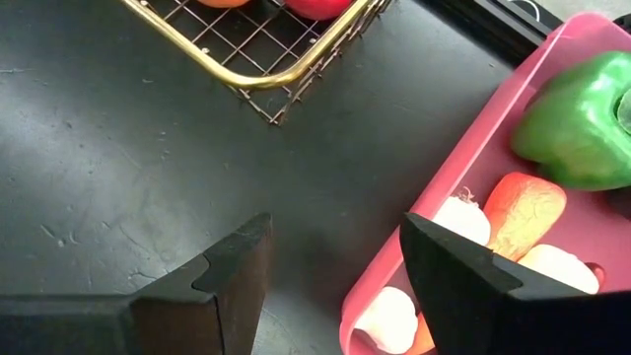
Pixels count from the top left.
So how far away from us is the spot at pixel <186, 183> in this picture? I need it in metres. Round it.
Its depth is about 0.22 metres.
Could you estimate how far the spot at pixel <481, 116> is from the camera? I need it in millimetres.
It's about 232 millimetres away.
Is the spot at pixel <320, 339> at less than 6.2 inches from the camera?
Nope.
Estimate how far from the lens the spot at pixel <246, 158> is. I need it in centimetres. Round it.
Estimated at 23 centimetres.
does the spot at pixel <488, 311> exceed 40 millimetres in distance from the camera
Yep.
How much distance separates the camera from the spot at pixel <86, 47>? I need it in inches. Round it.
Looks like 9 inches.
